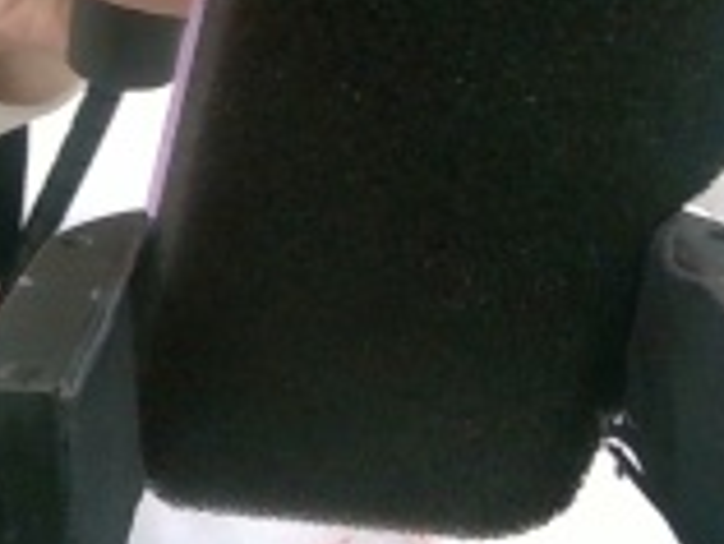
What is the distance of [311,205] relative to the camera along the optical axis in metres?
0.088

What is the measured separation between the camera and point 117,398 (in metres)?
0.082

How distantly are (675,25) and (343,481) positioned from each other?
0.051 meters

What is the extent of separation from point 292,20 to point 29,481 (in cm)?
4.1

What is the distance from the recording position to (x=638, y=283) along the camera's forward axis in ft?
0.306

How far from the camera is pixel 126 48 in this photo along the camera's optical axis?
189 millimetres

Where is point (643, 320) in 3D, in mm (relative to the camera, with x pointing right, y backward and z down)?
(25, -94, 4)

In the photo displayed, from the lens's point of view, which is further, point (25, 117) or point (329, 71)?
point (25, 117)

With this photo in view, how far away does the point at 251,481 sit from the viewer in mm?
97

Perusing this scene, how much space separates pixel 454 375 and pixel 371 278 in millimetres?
13

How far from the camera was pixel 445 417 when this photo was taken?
96 millimetres

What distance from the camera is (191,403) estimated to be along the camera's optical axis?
9.4 cm

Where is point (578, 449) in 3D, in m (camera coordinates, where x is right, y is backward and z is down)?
(0.021, -0.099, 0.017)

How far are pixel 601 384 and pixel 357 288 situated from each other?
0.083 ft

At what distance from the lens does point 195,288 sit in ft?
0.296

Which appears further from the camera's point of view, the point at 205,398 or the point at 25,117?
the point at 25,117

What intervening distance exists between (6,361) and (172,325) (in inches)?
0.81

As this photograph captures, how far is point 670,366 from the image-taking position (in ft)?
0.296

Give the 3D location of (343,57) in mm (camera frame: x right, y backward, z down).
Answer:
(-2, -83, -18)

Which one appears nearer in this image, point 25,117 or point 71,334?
point 71,334
